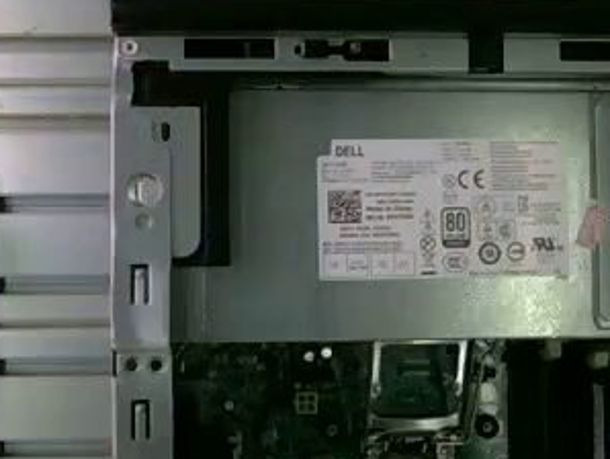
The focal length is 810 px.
Prompt: distance camera the metal-framed socket seen at [424, 382]
I need it in inches. Round it. Say it as you would aloud.
Response: Sixteen inches.

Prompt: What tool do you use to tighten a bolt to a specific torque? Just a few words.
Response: A torque wrench

Prompt: distance camera the spot at pixel [80, 449]
I need it in inches. Round it. Say it as you would aloud.
Response: Fifteen inches.

Prompt: Less than 6 inches between the lens and the green motherboard seen at [260, 402]? Write 1 for yes and 0 for no.
Response: 0

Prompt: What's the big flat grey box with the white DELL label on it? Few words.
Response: A computer power supply

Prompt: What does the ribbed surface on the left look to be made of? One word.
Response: Metal

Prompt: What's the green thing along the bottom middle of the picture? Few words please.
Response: A computer motherboard

